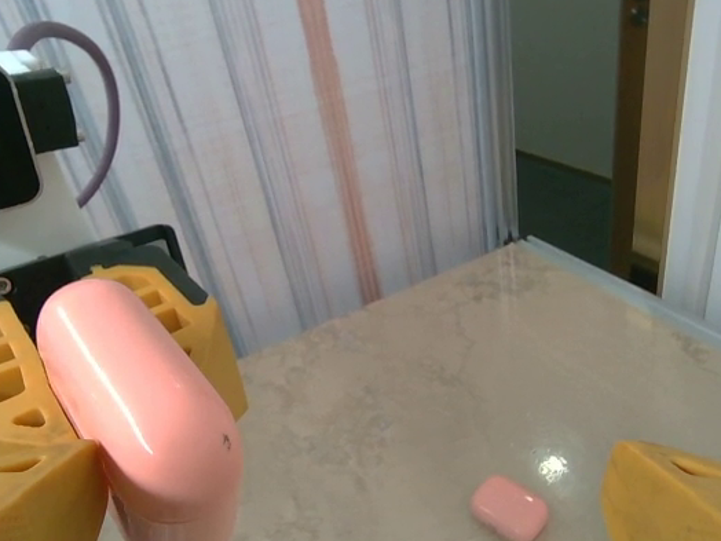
left-right and up-down from the tool axis to the case ... left by 34 millimetres / up by 9 millimetres
measured depth of the case ... 89 millimetres
